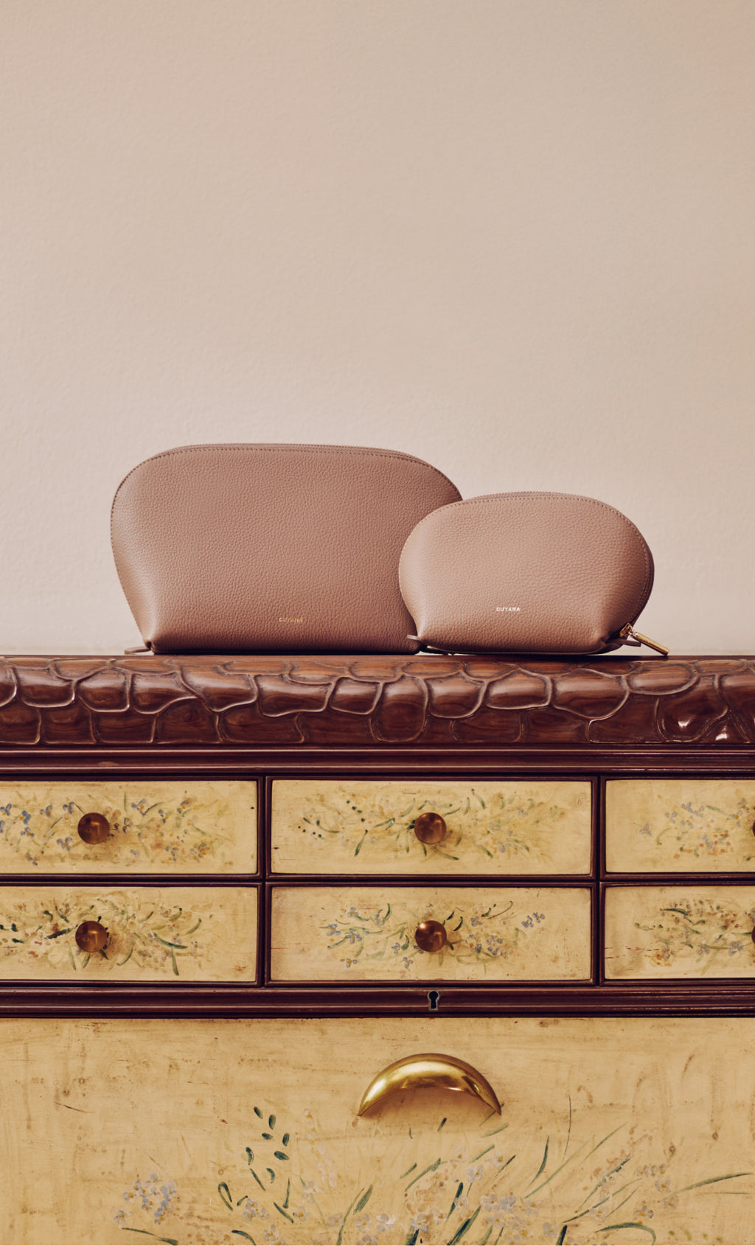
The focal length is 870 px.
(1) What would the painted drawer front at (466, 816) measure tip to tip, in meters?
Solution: 0.196 m
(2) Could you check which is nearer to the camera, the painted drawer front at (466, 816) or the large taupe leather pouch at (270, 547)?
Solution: the painted drawer front
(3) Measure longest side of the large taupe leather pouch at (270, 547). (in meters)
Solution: 0.269 m
